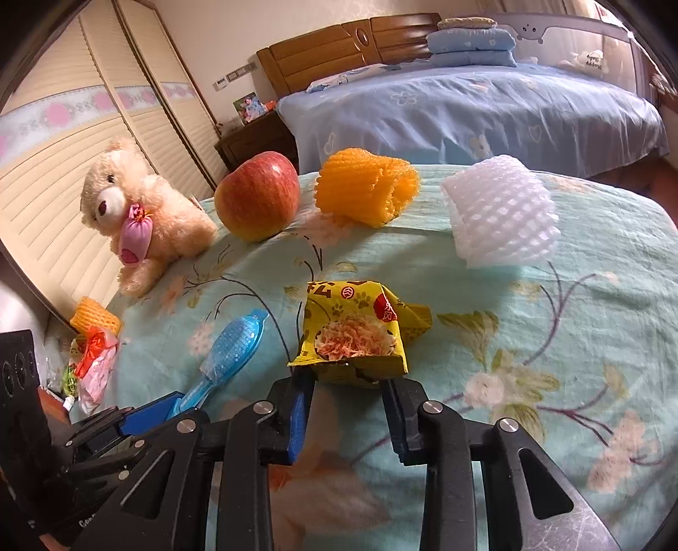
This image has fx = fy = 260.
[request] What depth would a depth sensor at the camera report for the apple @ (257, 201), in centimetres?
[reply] about 21.1 cm
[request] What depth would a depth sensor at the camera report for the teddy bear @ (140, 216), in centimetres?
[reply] about 23.6 cm
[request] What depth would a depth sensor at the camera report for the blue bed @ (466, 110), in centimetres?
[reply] about 29.4 cm
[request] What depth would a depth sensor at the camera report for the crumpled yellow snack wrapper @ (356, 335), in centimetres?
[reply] about 10.3 cm
